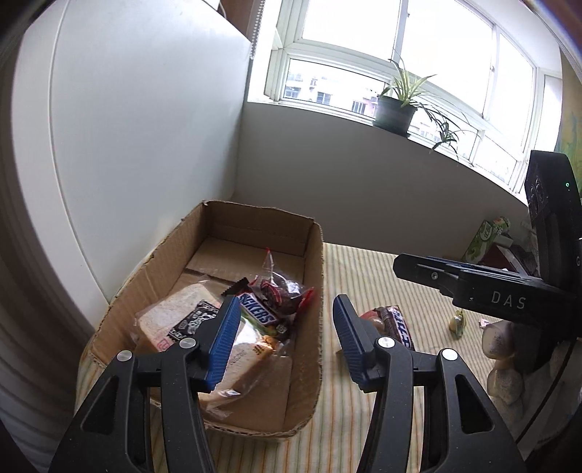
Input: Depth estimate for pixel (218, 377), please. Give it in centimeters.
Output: Somewhere near 7.2 centimeters.
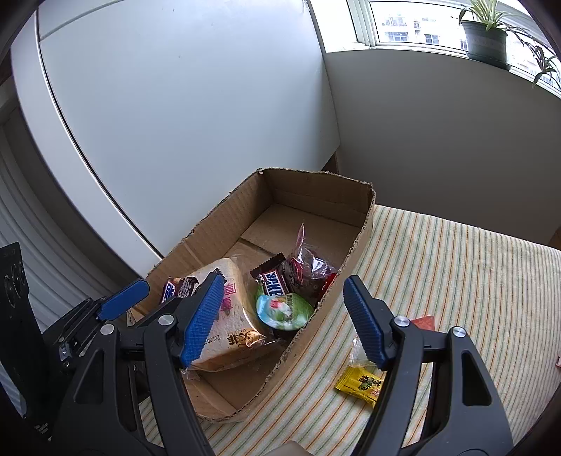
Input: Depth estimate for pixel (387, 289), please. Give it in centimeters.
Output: Somewhere near 18.6 centimeters.
